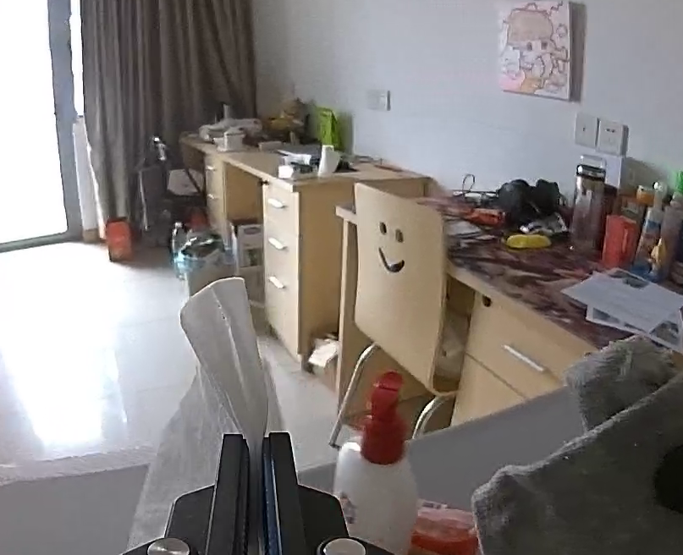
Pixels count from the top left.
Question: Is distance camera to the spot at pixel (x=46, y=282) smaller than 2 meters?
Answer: No.

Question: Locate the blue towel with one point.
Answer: I can't tell, because I don't see any blue towel.

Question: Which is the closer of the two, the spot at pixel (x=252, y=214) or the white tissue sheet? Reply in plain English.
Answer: The white tissue sheet sits closer.

